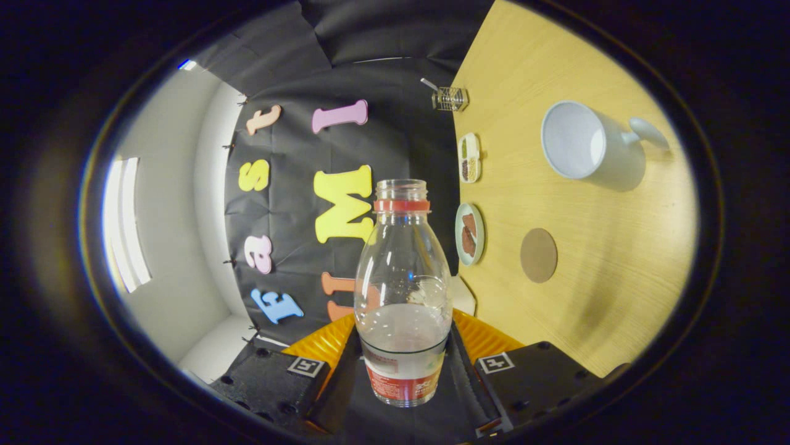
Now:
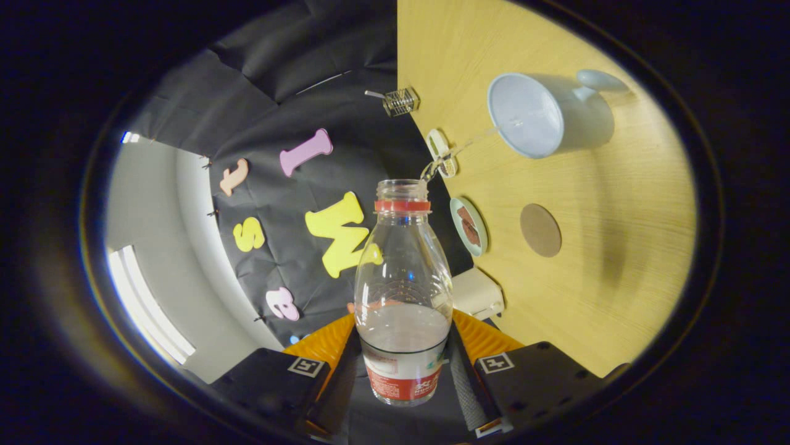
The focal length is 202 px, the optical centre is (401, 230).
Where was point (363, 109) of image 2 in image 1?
[408, 95]
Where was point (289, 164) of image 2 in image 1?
[319, 123]
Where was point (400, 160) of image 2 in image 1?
[426, 152]
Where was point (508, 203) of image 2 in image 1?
[517, 222]
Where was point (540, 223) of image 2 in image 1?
[541, 248]
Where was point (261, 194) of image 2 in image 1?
[282, 142]
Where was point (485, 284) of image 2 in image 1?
[462, 294]
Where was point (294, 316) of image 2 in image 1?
[265, 269]
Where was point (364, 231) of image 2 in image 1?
[366, 206]
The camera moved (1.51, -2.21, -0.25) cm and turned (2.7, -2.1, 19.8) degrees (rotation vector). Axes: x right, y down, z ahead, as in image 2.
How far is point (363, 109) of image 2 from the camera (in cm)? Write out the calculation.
Match in image 1: (408, 95)
Lens distortion: too large to triangulate
Depth ≈ 73.5 cm
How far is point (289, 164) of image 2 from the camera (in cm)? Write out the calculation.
Match in image 1: (319, 123)
Lens distortion: too large to triangulate
Depth ≈ 80.6 cm
